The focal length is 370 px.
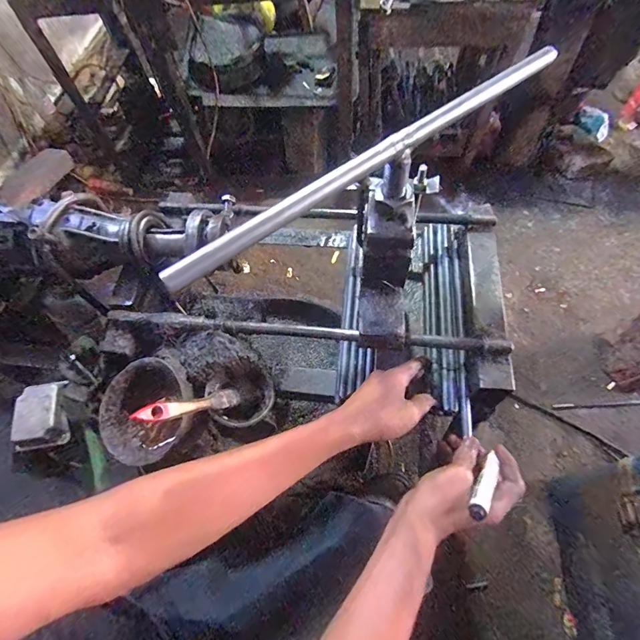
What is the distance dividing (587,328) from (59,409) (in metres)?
1.439

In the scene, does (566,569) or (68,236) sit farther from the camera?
(566,569)

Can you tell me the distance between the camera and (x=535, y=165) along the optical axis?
1.566 meters

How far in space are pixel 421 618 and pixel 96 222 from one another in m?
1.272

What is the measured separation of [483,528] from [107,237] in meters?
1.165

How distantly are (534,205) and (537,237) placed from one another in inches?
7.14

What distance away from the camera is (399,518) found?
1.265ft

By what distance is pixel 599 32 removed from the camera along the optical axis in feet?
3.779

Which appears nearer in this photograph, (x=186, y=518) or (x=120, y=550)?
(x=120, y=550)

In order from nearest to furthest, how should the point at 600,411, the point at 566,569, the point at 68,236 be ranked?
the point at 68,236 → the point at 566,569 → the point at 600,411

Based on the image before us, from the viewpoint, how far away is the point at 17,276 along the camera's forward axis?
0.570m

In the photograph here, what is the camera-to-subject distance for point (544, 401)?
1121 millimetres

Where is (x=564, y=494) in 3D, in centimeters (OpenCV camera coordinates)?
(55.1, 39.2, 84.2)

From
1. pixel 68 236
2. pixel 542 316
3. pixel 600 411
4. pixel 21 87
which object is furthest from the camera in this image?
pixel 21 87

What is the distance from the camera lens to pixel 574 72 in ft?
4.144

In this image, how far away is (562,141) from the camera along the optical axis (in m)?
1.566

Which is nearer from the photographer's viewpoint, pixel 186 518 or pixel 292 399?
pixel 186 518

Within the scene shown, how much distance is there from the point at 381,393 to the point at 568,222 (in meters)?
1.483

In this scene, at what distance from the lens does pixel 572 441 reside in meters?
1.055

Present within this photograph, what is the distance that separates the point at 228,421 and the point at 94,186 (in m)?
1.611

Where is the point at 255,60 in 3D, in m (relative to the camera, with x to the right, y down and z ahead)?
(-0.241, -0.970, 1.396)

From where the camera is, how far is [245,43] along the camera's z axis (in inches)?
53.22

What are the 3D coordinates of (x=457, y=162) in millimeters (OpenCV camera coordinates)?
(568, -653, 1544)
